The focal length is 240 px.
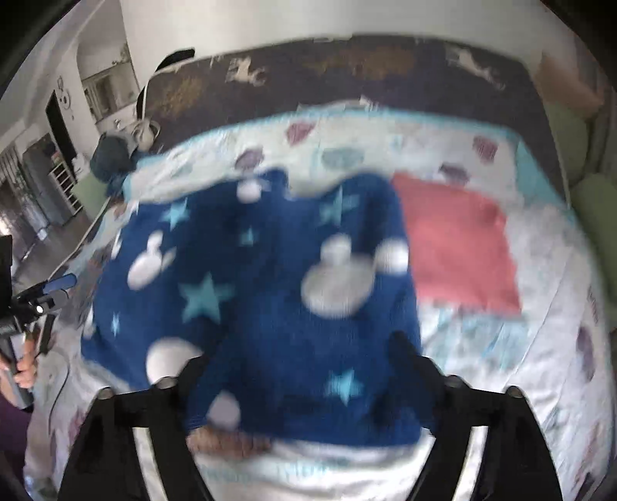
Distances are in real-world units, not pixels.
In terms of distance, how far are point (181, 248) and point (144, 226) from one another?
0.115 meters

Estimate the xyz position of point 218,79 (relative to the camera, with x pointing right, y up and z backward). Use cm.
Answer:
(-43.3, 88.3, -78.4)

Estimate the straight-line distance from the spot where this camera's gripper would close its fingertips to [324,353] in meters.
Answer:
0.050

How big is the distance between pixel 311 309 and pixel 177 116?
120.0 centimetres

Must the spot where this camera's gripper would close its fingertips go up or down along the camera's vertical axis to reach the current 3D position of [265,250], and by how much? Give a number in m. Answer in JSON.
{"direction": "up", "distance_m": 0.056}

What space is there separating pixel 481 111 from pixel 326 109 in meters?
0.532

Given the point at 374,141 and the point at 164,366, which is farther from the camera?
the point at 374,141

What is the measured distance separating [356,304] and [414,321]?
0.048 meters

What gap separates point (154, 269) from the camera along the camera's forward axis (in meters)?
0.243

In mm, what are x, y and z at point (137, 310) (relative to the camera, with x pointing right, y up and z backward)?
(-198, -47, -215)

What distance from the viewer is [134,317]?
211 mm

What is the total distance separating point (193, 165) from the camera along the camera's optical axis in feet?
2.284

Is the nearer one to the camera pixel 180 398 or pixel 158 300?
pixel 180 398

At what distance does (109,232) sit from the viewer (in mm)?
638

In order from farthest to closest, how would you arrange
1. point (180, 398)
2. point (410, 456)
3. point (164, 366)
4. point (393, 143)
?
point (393, 143) → point (164, 366) → point (410, 456) → point (180, 398)

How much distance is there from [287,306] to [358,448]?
0.130m

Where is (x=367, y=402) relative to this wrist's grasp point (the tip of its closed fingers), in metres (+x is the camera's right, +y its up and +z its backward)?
(0.041, -0.061, -0.022)

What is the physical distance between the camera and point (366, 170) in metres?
0.538

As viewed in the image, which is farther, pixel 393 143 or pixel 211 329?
pixel 393 143

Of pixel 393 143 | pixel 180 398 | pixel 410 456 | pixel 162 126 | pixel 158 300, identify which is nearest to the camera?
pixel 180 398

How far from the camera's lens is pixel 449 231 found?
25.3 cm

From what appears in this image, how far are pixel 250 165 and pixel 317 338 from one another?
57.9 centimetres

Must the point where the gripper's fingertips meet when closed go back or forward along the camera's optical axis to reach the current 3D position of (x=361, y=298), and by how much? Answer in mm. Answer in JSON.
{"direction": "forward", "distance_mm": 51}

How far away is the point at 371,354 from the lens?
16.2cm

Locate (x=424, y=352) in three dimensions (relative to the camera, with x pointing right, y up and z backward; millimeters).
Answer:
(105, -78, -193)

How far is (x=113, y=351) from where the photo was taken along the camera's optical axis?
20.3cm

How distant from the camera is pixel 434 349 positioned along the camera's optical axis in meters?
0.193
